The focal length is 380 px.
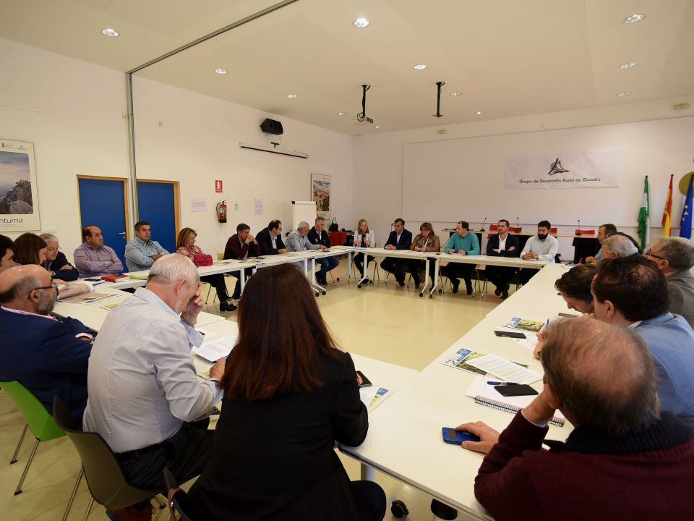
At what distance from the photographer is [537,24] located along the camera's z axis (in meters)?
4.41

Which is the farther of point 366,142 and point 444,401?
point 366,142

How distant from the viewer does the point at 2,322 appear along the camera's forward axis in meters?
1.58

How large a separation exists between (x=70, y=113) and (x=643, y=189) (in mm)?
10227

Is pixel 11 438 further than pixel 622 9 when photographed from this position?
No

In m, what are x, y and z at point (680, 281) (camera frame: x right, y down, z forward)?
(2.07, 0.13, 2.45)

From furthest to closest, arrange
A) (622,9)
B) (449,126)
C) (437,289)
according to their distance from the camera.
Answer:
(449,126) > (437,289) > (622,9)

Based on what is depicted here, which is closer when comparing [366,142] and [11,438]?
[11,438]

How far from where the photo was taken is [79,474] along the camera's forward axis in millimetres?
1600

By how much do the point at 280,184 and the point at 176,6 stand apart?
16.3 ft

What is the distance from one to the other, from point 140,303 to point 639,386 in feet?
5.01

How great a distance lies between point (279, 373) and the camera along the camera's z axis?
100cm

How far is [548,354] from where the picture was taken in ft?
2.90

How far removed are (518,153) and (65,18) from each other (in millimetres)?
8625

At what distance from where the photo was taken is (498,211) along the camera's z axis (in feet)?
30.7

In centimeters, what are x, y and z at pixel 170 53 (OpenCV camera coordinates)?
(-242, -282, 508)

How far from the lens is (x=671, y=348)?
4.17 feet

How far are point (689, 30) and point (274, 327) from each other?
20.3 ft

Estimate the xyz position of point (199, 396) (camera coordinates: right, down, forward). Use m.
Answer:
(-0.55, 0.50, 1.38)

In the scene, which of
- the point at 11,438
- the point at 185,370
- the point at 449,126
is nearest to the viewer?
the point at 185,370

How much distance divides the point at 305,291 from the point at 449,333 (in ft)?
12.0

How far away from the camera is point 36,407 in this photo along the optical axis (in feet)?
4.98

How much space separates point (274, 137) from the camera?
8.46 m
